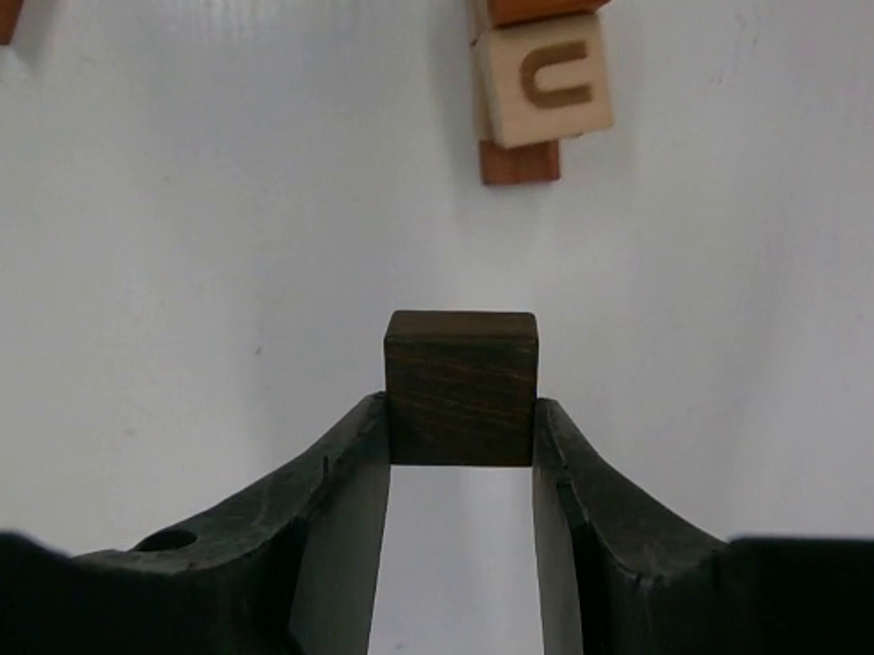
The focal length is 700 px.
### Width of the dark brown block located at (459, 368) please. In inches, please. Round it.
1 in.

